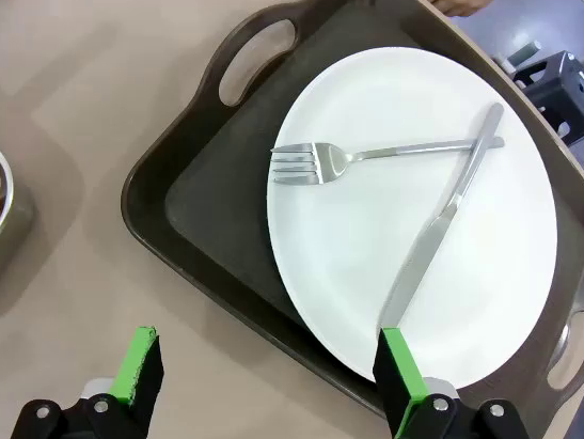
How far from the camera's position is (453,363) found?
255 millimetres

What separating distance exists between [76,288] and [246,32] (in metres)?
0.205

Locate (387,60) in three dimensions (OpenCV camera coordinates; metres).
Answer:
(0.072, -0.121, 0.272)

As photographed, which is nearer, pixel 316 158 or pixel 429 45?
pixel 316 158

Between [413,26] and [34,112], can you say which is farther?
[413,26]

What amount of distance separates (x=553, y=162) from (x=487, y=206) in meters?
0.113

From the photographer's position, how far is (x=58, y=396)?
0.664 feet

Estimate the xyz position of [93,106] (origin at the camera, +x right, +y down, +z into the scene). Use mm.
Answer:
(-135, -78, 233)

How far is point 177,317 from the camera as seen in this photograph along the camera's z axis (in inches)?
9.02

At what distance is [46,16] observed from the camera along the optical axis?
232mm

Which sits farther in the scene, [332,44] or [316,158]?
[332,44]

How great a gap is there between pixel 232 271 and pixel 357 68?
0.167 m

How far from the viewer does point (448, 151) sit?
11.36 inches

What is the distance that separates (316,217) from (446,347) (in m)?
0.137

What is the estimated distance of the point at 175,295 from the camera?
23.1 centimetres

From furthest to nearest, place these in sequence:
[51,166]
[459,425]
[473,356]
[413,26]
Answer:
[413,26], [473,356], [51,166], [459,425]

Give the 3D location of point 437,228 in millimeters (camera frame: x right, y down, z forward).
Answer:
(108, 6, 274)

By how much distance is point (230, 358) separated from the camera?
23.3 cm

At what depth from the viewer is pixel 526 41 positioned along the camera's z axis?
1.334 metres

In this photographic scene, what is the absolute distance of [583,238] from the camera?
320 millimetres

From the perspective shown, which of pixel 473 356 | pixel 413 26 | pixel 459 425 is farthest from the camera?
pixel 413 26

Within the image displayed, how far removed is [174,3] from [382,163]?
0.652 ft

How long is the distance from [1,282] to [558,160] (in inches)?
18.90
